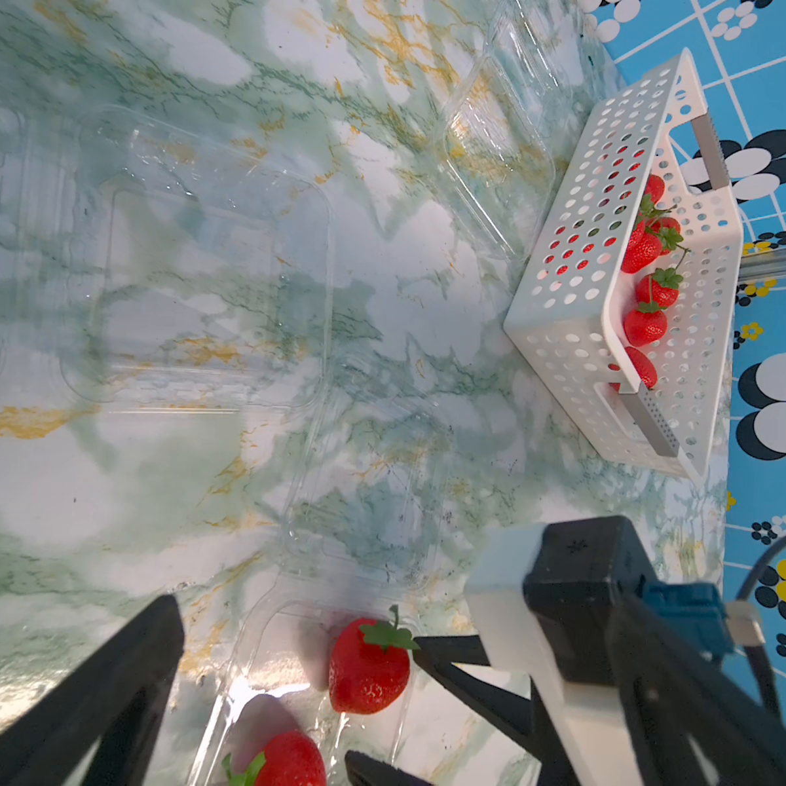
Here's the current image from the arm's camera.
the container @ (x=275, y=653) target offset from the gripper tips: Left: 0.054 metres, down: 0.124 metres, forward: 0.071 metres
